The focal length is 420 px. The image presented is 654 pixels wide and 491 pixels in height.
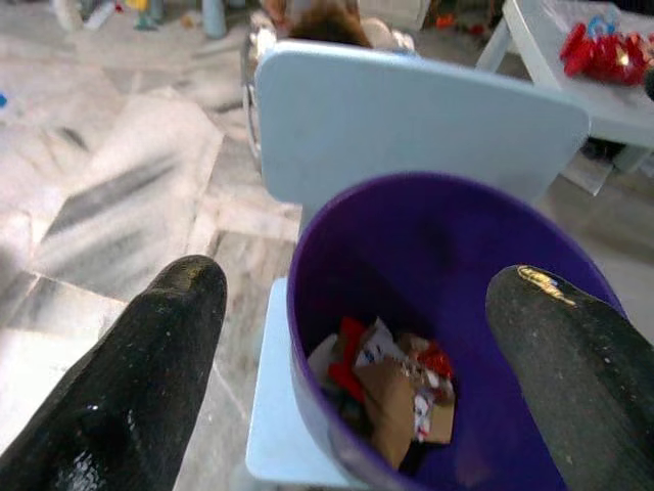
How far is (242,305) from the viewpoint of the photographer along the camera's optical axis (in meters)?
0.93

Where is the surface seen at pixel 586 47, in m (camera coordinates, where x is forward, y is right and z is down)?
(0.780, 0.479, -0.370)

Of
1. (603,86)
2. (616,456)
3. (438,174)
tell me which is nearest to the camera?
(616,456)

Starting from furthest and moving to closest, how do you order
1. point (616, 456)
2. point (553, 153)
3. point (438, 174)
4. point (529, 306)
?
point (553, 153) → point (438, 174) → point (529, 306) → point (616, 456)

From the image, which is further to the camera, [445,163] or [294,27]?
[294,27]

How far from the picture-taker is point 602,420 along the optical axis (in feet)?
0.21

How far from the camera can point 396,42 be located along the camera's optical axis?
3.579 feet

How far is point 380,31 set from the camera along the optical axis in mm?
1134

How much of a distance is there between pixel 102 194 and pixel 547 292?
3.695ft

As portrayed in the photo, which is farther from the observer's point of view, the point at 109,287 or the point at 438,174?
the point at 109,287

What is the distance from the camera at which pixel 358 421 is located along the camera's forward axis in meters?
0.47

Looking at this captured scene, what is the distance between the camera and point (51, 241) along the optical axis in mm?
930

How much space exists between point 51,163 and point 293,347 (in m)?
1.06

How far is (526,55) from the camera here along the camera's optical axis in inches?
35.54

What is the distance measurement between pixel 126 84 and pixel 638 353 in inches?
57.77

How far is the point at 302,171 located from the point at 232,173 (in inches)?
26.85

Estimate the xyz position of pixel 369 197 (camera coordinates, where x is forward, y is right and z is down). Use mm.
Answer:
(387, 36, -44)

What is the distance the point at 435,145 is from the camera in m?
0.47

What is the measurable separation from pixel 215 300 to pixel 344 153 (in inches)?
16.19

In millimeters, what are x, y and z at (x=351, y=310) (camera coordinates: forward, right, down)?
(546, 26, 86)

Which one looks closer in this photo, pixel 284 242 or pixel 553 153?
pixel 553 153

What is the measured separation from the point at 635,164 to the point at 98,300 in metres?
1.66

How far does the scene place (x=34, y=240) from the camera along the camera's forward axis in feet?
3.04
